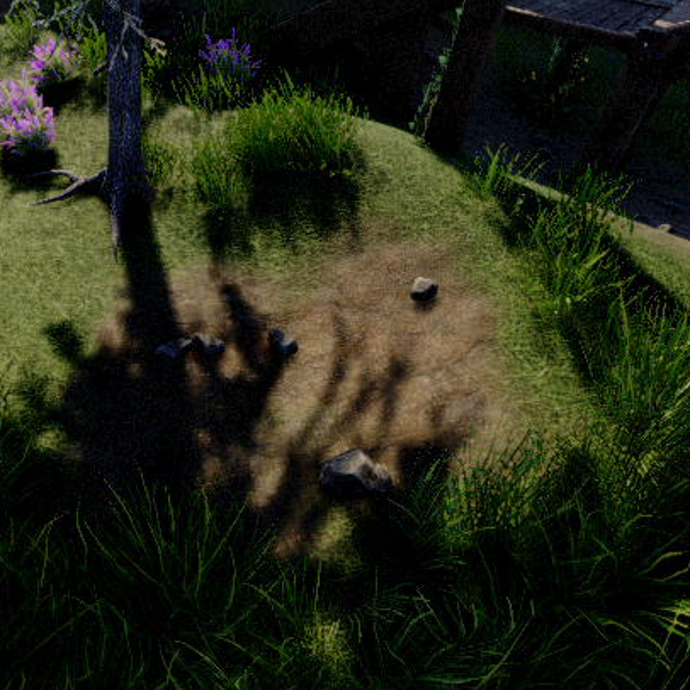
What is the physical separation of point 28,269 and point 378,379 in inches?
122

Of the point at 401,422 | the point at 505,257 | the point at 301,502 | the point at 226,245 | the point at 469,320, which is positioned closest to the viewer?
the point at 301,502

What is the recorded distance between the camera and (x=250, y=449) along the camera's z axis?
131 inches

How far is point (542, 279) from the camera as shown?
4.32 m

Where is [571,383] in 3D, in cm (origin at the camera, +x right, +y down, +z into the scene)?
(142, 23, 370)

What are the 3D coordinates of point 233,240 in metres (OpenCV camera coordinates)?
(-1.04, -0.97, 4.87)

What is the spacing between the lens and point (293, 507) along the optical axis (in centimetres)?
300

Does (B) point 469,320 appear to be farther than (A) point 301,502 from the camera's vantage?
Yes

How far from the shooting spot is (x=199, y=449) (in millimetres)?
3242

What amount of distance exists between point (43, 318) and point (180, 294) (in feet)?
3.52

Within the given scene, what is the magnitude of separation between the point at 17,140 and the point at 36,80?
879 mm

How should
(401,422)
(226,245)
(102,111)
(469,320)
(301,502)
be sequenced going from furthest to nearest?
(102,111) → (226,245) → (469,320) → (401,422) → (301,502)

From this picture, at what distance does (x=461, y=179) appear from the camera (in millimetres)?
5229

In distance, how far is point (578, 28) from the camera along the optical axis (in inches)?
238

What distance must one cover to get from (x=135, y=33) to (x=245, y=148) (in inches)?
57.0

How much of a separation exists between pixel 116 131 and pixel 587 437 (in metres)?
4.54

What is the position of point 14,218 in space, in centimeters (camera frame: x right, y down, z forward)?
(-320, -122, 485)

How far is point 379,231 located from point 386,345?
47.8 inches

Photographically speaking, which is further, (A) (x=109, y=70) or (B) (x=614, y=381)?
(A) (x=109, y=70)

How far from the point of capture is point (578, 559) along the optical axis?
2.66 m

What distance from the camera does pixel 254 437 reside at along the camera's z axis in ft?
11.2

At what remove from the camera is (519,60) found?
12832mm

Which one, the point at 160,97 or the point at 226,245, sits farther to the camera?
the point at 160,97
